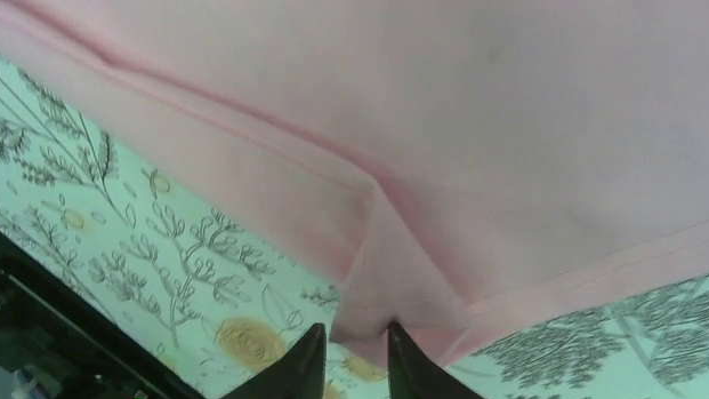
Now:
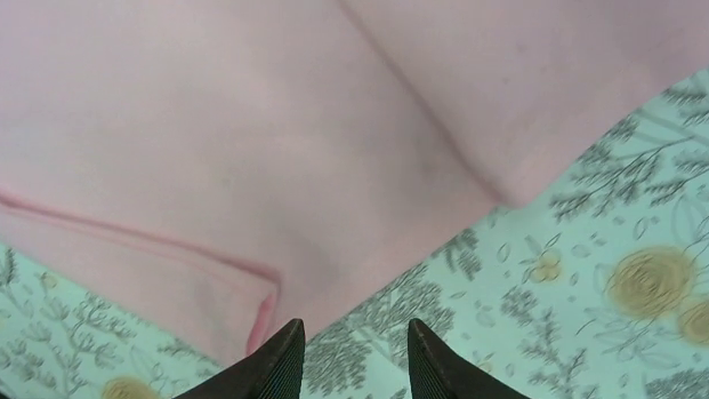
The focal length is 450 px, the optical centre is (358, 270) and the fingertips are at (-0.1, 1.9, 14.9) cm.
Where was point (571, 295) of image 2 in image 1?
out of view
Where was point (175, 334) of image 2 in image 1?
[327, 279]
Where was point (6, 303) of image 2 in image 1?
[101, 204]
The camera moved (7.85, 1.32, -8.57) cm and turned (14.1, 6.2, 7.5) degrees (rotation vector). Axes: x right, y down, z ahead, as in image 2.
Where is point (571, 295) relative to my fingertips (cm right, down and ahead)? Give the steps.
Same point in image 1: out of view, so can't triangulate
Depth by eye ≈ 22.6 cm
Right of the camera = (x − centre x) × depth ÷ focal length = (571 − 358) × 22.6 ÷ 450 = 10.7 cm
Down from the camera = (y − centre y) × depth ÷ focal length = (295 − 270) × 22.6 ÷ 450 = 1.3 cm
Offset = (right, down, depth) − fingertips = (10.7, 1.3, 22.6) − (-0.1, 1.9, 14.9) = (10.8, -0.6, 7.7) cm
Between the fingers? no
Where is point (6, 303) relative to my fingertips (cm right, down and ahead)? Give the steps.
Same point in image 1: (101, 204)
Lens distortion: small
Without the rotation = (101, 204) rotated by (-14.1, -6.2, -7.5) degrees = (31, 355)
Disparity in y = 355 − 303 = 52 px
Pixels from centre = 355 − 270 = 85 px
Depth = (focal length × move down − pixels from centre × move ahead) ÷ disparity = (450 × 1.32 − 85 × (-8.57)) ÷ 52 = (594 − (-728.45)) ÷ 52 = 1322.45 ÷ 52 = 25.4 cm
Right of the camera ≈ -20.2 cm
Down from the camera ≈ 1.9 cm
Offset = (right, down, depth) − fingertips = (-20.2, 1.9, 25.4) − (-0.1, 1.9, 14.9) = (-20.1, 0.0, 10.5) cm
Between the fingers? no
